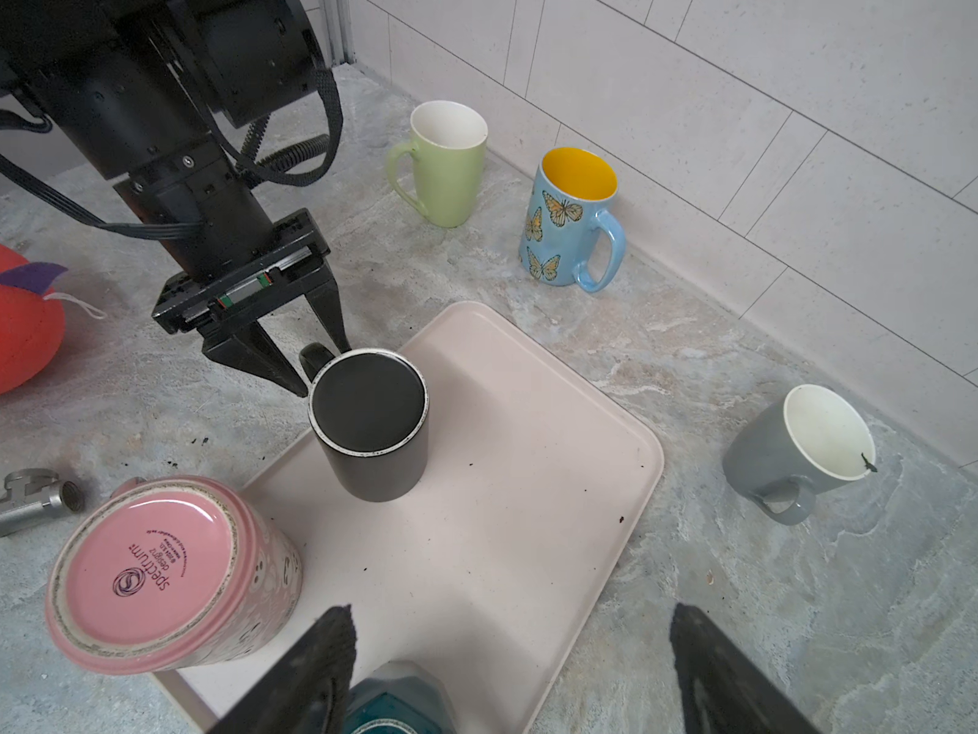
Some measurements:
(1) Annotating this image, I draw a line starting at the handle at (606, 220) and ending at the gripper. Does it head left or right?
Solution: Left.
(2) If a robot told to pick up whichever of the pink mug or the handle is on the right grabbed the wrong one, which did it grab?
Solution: The pink mug.
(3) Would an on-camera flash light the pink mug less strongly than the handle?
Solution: No.
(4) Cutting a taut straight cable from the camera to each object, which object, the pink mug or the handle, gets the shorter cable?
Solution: The pink mug.
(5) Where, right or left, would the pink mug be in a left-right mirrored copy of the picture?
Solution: Right.
